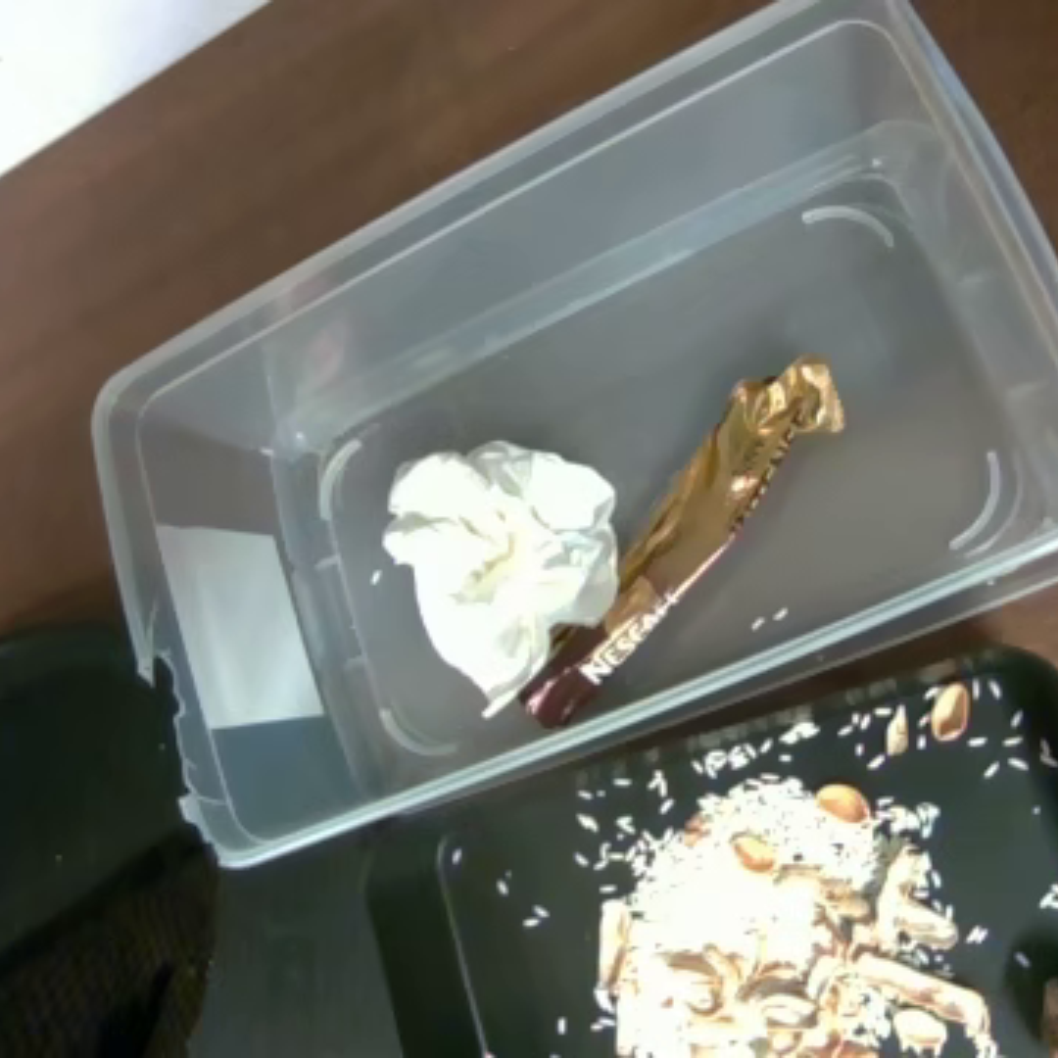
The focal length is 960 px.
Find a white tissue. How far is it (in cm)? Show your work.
Location: (501, 533)
Opposite edges: (418, 605), (612, 508)
Size in the image = sqrt((612 - 418)**2 + (605 - 508)**2) = 217 px
Physical size ~ 8.1 cm
Depth = focal length * physical size / size in the image = 960 * 8.1 / 217 = 35.8 cm
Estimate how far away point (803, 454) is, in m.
0.37
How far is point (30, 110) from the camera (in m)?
0.50
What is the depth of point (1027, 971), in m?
0.33
